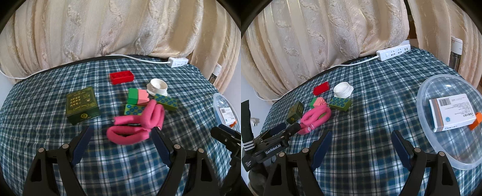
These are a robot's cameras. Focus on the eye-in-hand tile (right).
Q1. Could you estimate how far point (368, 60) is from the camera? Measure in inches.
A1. Approximately 13.9 inches

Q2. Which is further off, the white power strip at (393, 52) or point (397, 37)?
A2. The white power strip at (393, 52)

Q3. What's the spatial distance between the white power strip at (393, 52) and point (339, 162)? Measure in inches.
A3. Approximately 16.9 inches

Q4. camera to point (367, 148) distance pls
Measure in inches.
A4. Approximately 6.0 inches

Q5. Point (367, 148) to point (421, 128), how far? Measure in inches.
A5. Approximately 4.2 inches

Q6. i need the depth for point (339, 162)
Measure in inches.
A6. Approximately 5.8 inches

